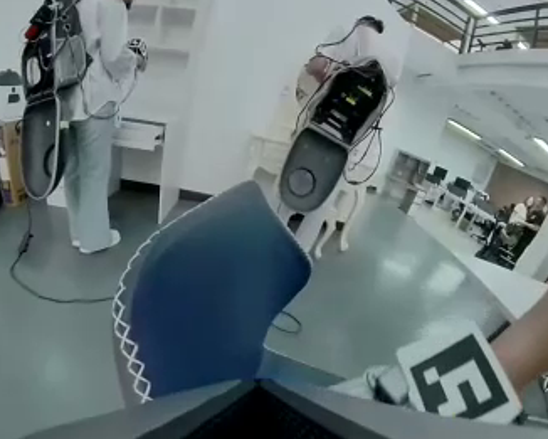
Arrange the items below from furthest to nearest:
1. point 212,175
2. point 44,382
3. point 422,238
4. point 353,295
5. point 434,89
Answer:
1. point 434,89
2. point 422,238
3. point 212,175
4. point 353,295
5. point 44,382

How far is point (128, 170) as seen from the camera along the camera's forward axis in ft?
6.986

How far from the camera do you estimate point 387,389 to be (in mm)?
155

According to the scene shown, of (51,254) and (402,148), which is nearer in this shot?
(51,254)

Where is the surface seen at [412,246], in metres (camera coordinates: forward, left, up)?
(2.981, -1.746, -0.297)

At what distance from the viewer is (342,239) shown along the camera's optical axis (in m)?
2.195

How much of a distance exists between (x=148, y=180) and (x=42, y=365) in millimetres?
1802

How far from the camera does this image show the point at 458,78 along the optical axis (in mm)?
3462

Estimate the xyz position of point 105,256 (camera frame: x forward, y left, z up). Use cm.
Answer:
(130.6, 98.9, -19.0)

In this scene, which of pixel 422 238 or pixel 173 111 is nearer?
pixel 173 111

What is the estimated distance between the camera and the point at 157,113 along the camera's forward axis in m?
1.930

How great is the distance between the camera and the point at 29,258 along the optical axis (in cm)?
108.6

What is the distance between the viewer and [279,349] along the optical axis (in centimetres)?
110.3

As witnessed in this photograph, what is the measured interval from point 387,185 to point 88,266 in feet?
17.677

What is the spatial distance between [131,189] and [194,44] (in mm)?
1339

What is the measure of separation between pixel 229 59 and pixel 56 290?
6.397ft

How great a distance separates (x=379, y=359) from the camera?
3.940 ft
